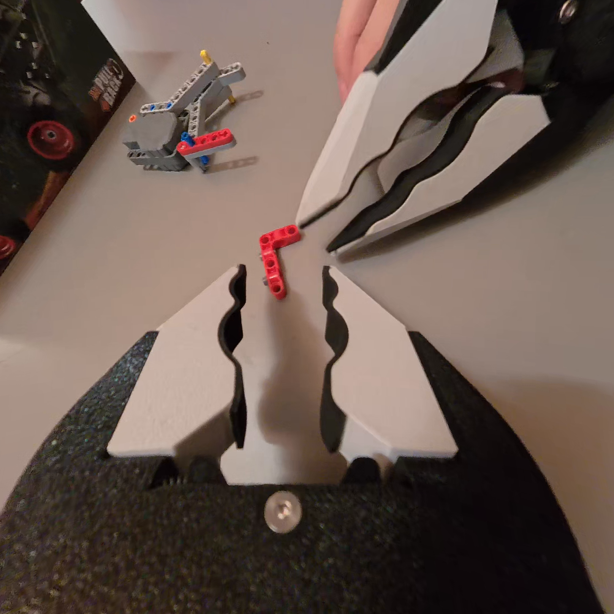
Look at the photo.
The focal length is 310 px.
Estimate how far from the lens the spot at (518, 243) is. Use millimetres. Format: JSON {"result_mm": 152}
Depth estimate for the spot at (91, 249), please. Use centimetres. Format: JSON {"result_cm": 21.4}
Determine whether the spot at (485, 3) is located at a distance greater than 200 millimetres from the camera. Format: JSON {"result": false}
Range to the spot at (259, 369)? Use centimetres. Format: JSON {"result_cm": 15.9}
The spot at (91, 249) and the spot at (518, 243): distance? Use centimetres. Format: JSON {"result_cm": 26.7}
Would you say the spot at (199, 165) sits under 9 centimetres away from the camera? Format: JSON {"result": false}
